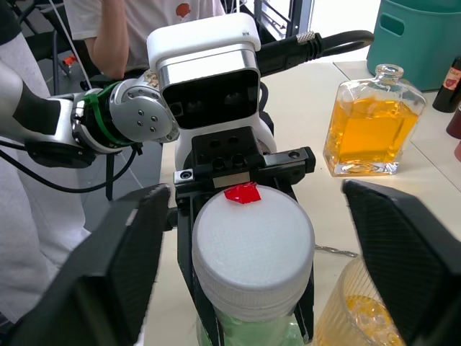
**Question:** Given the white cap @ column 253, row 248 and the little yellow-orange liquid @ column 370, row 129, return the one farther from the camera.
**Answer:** The little yellow-orange liquid.

